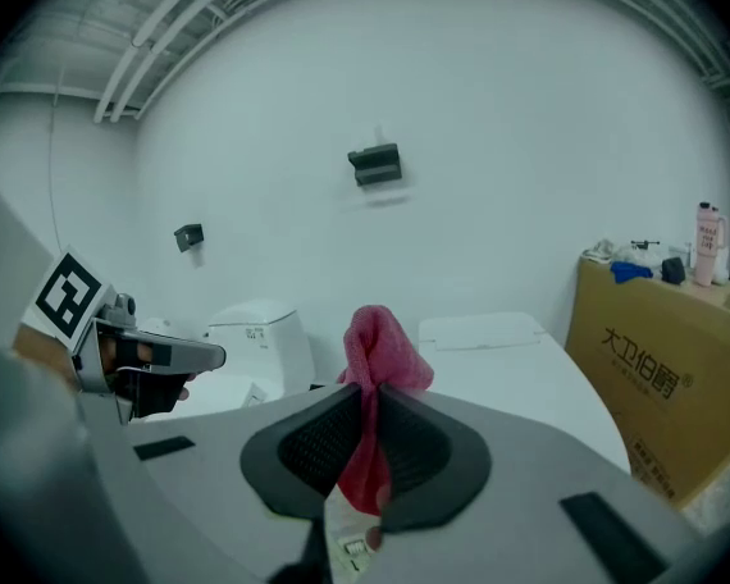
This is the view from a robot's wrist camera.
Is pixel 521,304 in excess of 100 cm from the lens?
no
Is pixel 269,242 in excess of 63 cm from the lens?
yes
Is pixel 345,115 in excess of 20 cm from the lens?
yes
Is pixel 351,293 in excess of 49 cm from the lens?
yes
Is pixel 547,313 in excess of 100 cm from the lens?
no
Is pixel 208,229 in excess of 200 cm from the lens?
no
